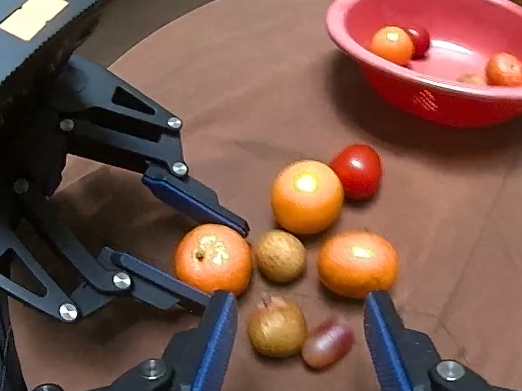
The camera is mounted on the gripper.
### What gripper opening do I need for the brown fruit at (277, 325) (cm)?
About 2.6 centimeters.

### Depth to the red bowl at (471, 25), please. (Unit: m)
About 0.297 meters.

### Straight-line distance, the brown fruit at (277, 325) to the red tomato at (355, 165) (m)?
About 0.097 meters.

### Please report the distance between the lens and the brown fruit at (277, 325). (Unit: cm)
About 15.1 centimeters.

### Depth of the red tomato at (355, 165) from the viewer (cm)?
About 20.2 centimeters.

